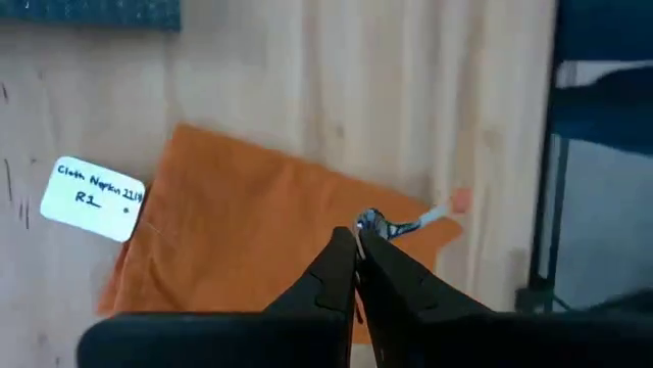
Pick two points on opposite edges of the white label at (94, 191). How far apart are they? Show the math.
True span: about 3.7 cm
Edge pixels: (83, 229), (103, 167)
Span in the image = sqrt((103 - 83)^2 + (229 - 167)^2) = 65 px
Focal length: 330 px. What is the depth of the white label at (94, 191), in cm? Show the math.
Distance from the camera = focal length * true span / span in the image = 330 * 3.7 / 65 = 18.8 cm
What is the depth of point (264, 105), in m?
0.23
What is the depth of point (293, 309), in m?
0.06
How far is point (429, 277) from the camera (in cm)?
7.1
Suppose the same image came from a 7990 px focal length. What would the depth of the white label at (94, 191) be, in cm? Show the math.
Distance from the camera = focal length * true span / span in the image = 7990 * 3.7 / 65 = 454.8 cm
